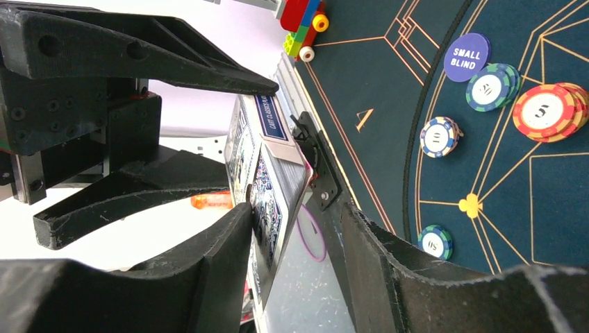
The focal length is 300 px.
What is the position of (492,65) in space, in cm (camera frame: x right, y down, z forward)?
(17.7, -9.7, 27.5)

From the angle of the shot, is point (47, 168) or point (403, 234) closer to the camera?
point (47, 168)

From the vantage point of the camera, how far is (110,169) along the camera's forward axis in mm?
186

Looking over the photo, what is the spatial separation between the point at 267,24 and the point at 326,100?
24.5cm

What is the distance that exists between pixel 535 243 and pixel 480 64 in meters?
0.169

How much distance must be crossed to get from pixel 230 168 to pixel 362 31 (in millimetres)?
362

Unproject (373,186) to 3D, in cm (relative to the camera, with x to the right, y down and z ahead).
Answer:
(10.6, 2.4, 43.5)

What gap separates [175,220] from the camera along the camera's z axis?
975 millimetres

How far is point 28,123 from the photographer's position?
0.417 ft

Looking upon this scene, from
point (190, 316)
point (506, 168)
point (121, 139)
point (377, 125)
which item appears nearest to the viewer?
point (190, 316)

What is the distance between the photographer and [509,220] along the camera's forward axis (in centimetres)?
26.7

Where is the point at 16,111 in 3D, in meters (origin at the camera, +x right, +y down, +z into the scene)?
(-0.115, -0.024, 0.121)

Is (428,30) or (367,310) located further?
(428,30)

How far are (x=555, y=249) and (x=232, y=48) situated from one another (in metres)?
0.654

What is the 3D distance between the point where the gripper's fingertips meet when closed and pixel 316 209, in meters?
0.425

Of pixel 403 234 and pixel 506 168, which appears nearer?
pixel 506 168

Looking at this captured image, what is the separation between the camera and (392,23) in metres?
0.403

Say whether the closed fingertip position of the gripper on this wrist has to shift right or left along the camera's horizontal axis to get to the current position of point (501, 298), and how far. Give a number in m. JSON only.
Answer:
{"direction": "right", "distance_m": 0.027}

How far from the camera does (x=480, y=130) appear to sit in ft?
0.955

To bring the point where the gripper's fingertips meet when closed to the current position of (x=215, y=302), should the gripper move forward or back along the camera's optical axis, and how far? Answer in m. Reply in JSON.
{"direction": "back", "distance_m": 0.072}

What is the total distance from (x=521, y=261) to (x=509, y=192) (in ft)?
0.198

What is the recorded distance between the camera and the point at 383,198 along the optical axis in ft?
1.361

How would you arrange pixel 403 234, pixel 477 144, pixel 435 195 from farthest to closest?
pixel 403 234
pixel 435 195
pixel 477 144

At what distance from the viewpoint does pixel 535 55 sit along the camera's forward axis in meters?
0.250

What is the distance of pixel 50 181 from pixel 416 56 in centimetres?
37.3

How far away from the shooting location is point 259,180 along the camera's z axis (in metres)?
0.136

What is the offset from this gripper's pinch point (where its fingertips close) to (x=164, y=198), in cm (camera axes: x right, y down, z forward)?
(-8.2, -0.9, 3.9)
